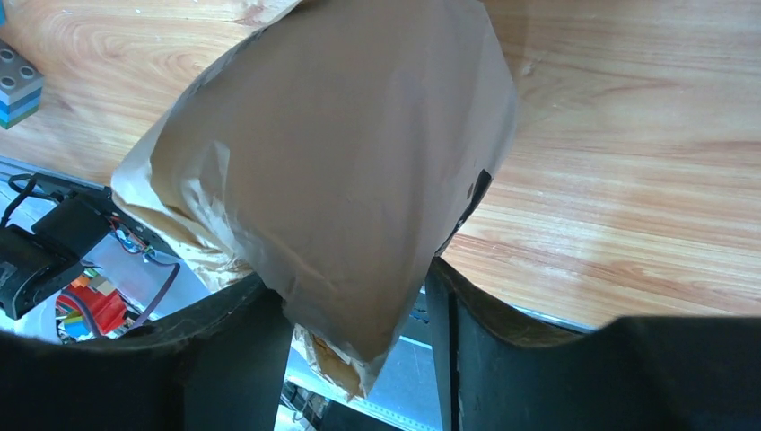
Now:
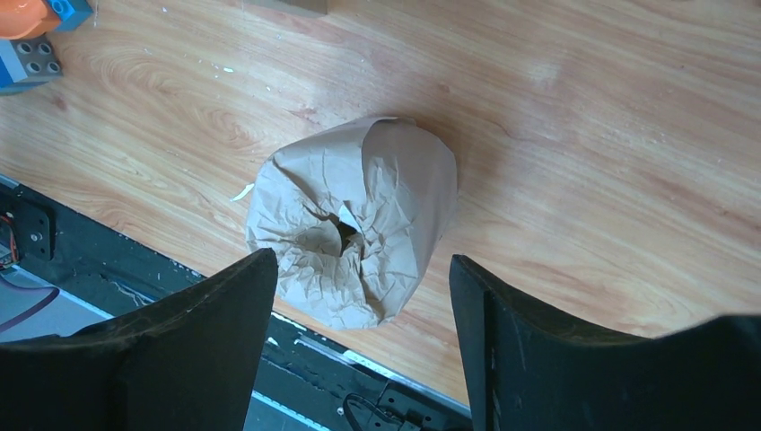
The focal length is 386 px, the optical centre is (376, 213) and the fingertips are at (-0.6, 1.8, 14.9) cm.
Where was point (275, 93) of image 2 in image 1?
[204, 3]
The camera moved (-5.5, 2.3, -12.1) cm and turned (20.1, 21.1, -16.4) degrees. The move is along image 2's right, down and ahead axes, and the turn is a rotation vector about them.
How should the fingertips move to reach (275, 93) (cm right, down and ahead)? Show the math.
Same point in image 1: (204, 3)
Lens distortion: small
With the camera's turn undone = (204, 3) rotated by (-20.1, -21.1, 16.4) degrees = (99, 67)
Disparity in x = 99 - 275 = -176 px
Pixels from centre = 99 - 376 = -277 px
Depth = (focal length × move right - pixels from centre × move ahead) / disparity = (386 × (-5.5) - (-277) × (-12.1)) / (-176) = (-2123 - 3351.7) / (-176) = -5474.7 / (-176) = 31.1 cm
Right of the camera = (x - centre x) × depth / focal length = (275 - 376) × 31.1 / 386 = -8.1 cm
Down from the camera = (y - centre y) × depth / focal length = (93 - 213) × 31.1 / 386 = -9.7 cm
From the fingertips = (right, down, depth) - fingertips = (-8.1, -9.7, 31.1) - (-0.6, 1.8, 14.9) = (-7.5, -11.5, 16.2) cm
Between the fingers? no
